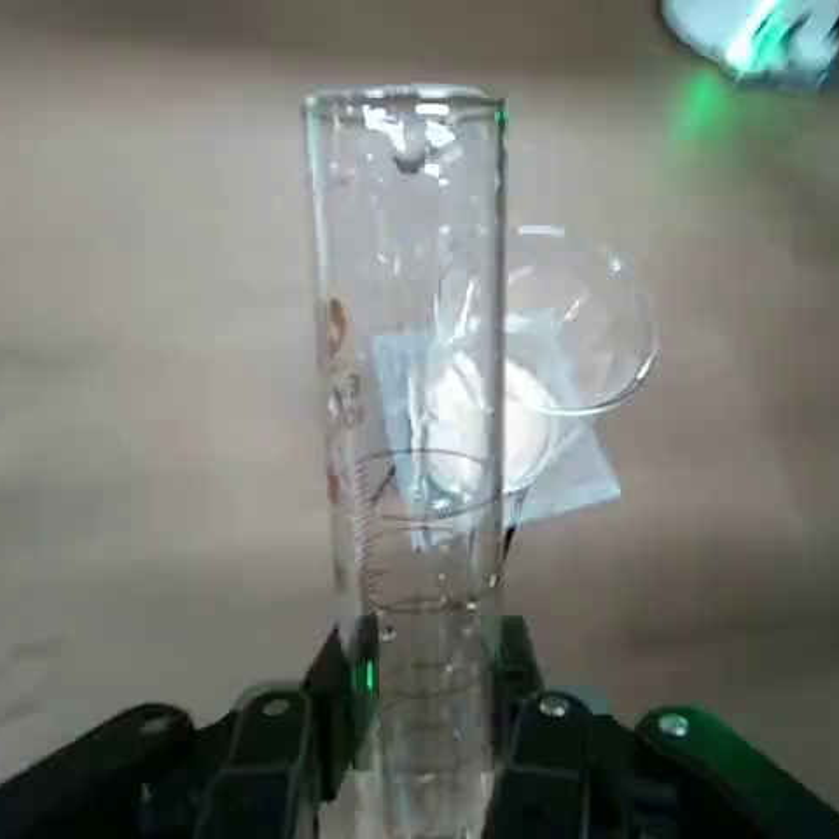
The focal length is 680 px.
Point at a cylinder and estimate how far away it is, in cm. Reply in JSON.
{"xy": [406, 161], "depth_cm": 10.4}
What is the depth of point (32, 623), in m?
0.41
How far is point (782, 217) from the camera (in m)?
0.71
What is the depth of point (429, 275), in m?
0.11
